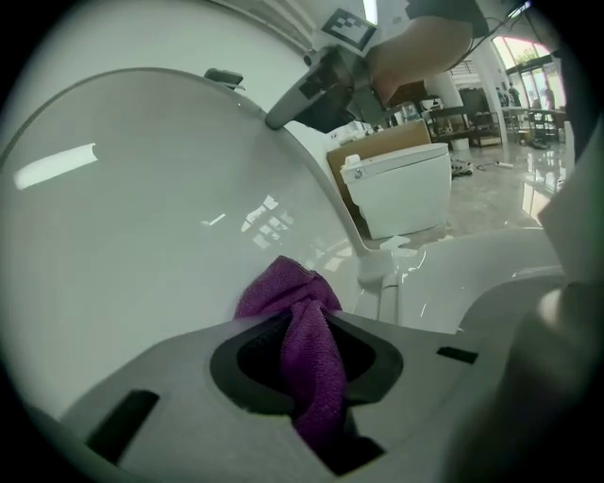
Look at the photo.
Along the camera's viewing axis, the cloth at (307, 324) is 8.2 cm out.
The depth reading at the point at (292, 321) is 9.2 cm.
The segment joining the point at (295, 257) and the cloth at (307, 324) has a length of 8.8 cm.
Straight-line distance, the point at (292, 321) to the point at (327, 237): 14.1 cm.
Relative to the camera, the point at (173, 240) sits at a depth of 8.3 cm.
